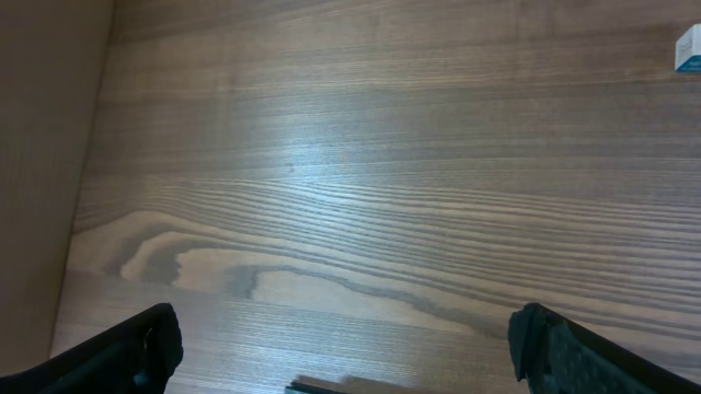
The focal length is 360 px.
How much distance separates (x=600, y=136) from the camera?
0.36m

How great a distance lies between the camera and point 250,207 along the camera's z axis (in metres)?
0.46

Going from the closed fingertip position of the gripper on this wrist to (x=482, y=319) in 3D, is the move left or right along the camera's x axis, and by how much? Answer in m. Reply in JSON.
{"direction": "right", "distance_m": 0.135}

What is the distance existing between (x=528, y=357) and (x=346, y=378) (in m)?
0.34

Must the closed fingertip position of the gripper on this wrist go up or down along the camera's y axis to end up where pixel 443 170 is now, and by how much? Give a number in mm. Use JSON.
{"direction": "up", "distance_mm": 64}

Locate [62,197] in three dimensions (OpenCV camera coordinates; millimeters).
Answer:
(-444, 0, 542)

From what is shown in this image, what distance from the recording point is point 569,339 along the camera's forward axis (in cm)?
7.6

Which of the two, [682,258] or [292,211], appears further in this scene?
[292,211]

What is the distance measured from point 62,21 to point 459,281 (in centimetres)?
67.0

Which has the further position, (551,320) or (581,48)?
(581,48)

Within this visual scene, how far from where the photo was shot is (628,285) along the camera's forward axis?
0.33 metres

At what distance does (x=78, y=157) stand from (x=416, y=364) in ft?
1.93

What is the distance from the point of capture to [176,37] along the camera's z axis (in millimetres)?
551

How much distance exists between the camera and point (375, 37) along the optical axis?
1.473 ft

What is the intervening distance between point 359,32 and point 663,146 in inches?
13.89

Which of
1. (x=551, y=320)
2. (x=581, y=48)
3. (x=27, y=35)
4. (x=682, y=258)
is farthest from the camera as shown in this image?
(x=27, y=35)

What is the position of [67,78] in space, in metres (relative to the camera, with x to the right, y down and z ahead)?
(-0.435, -0.183, 0.538)

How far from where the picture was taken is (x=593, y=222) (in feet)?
1.14

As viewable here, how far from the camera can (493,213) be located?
0.38m

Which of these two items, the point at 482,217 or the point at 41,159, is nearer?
the point at 482,217

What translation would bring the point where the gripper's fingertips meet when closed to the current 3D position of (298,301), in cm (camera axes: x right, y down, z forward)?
(-6.2, 9.0, 32.9)

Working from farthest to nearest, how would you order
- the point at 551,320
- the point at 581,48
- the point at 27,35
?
the point at 27,35 → the point at 581,48 → the point at 551,320

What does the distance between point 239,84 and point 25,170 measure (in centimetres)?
32.2

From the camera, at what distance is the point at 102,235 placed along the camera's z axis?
0.54 metres

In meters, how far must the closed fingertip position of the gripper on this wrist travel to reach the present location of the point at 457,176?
0.32

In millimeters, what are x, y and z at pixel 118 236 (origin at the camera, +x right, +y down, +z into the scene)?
(-345, 58, 524)

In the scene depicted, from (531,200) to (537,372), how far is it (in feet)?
1.02
